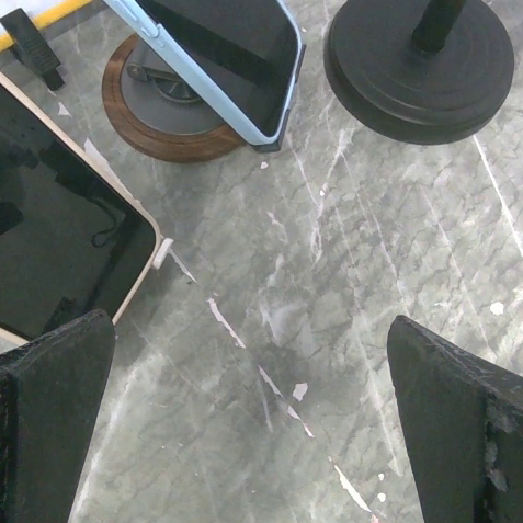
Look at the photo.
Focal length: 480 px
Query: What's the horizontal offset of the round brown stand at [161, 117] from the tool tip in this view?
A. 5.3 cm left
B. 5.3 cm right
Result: A
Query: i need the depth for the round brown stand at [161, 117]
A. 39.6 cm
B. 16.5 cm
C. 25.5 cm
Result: C
